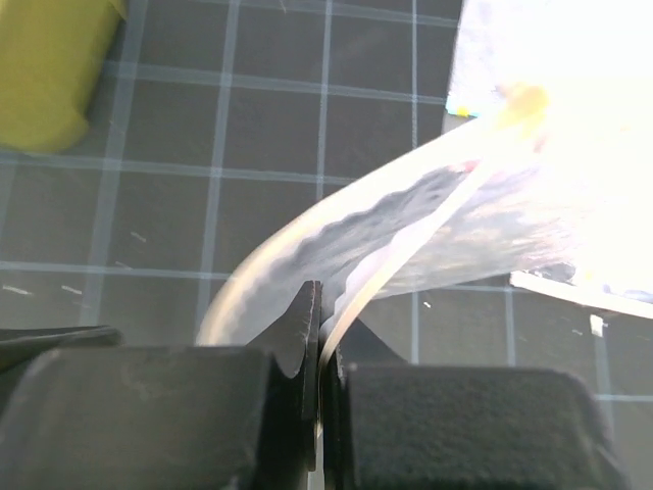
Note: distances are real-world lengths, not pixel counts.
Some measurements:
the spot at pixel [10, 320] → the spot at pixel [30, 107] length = 19.4 cm
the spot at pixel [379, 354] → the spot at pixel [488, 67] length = 48.3 cm
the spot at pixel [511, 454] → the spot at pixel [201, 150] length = 43.2 cm
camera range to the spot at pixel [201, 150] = 42.0 cm
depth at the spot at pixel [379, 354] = 8.1 cm
